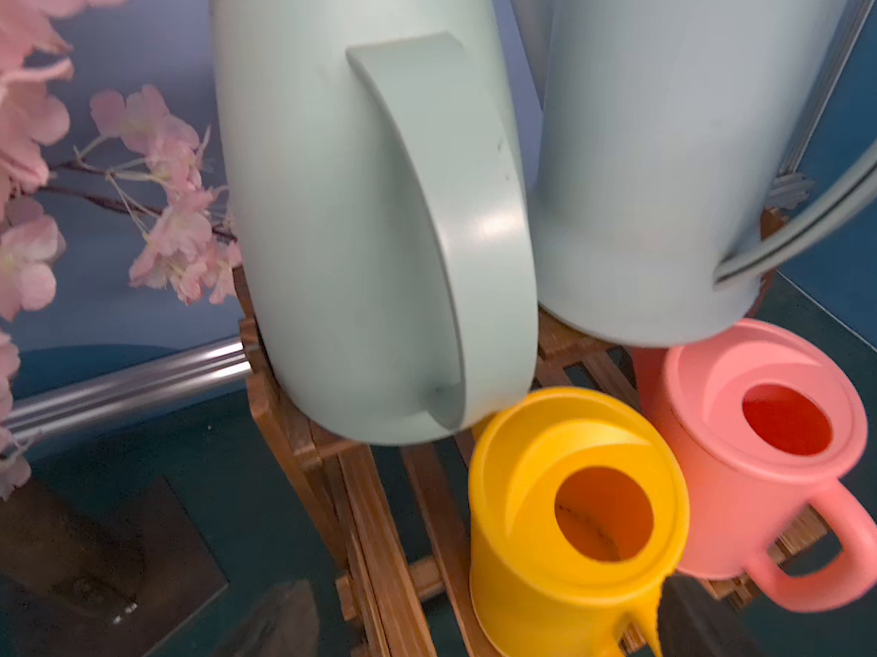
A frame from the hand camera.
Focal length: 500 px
Compared with the jaws, the pale green can at 355,193 is off to the left.
For the fingertips to be even with the pale green can at 355,193, the arm must advance 8.4 centimetres.
In the pointing direction, the distance still to close between the jaws and the yellow can at 561,539 is 7.0 centimetres.
As shown by the wrist cam, the gripper reaches the pale green can at 355,193 in aim by moving up.
The sideways correction needed to align the end effector with the yellow can at 561,539 is 2.8 centimetres to the right.
